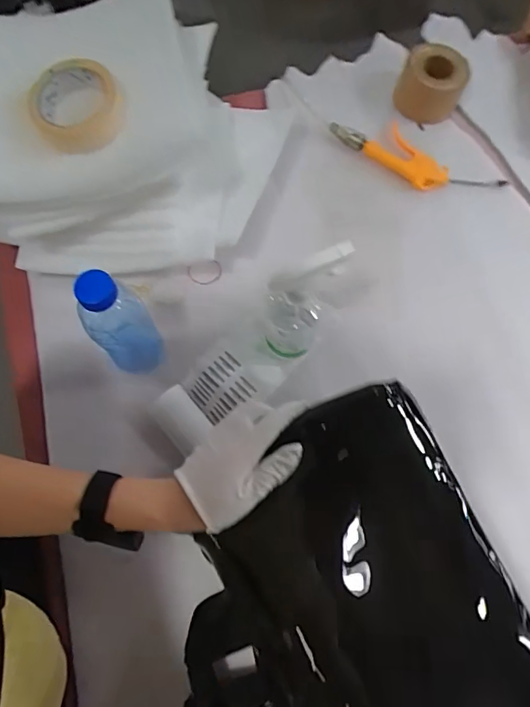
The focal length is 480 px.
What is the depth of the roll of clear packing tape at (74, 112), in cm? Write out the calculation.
Opposite edges: (27, 107), (122, 107)
True span ≈ 11.1 cm
Span in pixels = 122 − 27 = 95 px
Depth = focal length × true span ÷ span in pixels = 480 × 11.1 ÷ 95 = 56.1 cm
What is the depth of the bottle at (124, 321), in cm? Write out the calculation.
Opposite edges: (78, 276), (157, 367)
True span ≈ 14.8 cm
Span in pixels = √((157 − 78)² + (367 − 276)²) = 121 px
Depth = focal length × true span ÷ span in pixels = 480 × 14.8 ÷ 121 = 58.7 cm
